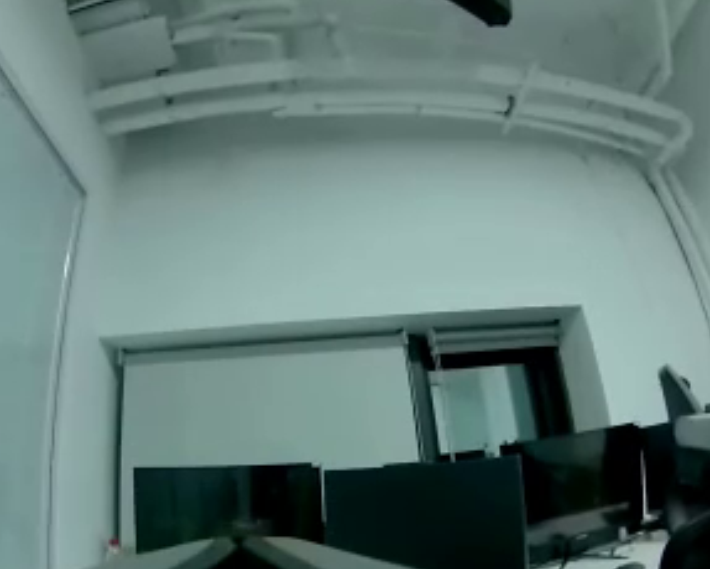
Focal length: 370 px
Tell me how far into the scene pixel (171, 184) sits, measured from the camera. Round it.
approximately 1.7 meters
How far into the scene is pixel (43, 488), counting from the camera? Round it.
approximately 0.8 meters
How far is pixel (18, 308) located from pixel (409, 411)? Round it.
approximately 1.5 meters
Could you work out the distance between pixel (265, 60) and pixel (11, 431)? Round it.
approximately 1.8 meters
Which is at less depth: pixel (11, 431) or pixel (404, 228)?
pixel (11, 431)
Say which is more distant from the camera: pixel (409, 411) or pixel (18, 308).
pixel (409, 411)
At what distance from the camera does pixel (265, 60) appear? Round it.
approximately 1.6 meters
